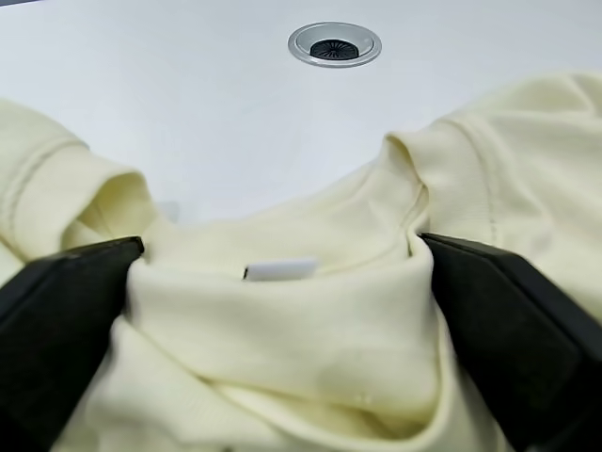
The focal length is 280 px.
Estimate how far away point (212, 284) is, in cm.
7.4
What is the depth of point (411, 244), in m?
0.086
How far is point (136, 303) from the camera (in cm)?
7.8
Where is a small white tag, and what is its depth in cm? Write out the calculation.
Location: (279, 270)
Opposite edges: (243, 273), (315, 268)
Size in the image = √((315 − 243)² + (273 − 268)²) = 72 px
Actual size ≈ 2.2 cm
Depth = focal length × actual size ÷ size in the image = 280 × 2.2 ÷ 72 = 8.6 cm
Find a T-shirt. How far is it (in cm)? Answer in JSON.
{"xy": [310, 340], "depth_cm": 6.6}
